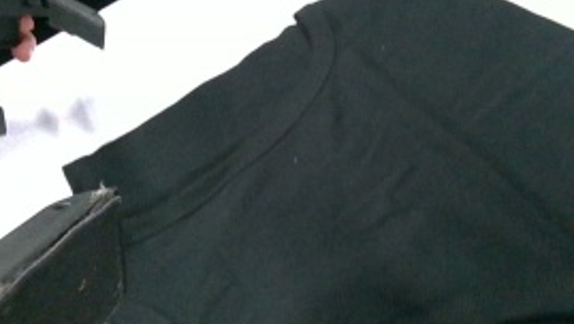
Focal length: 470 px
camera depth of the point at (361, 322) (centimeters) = 21
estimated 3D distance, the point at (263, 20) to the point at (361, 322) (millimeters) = 269
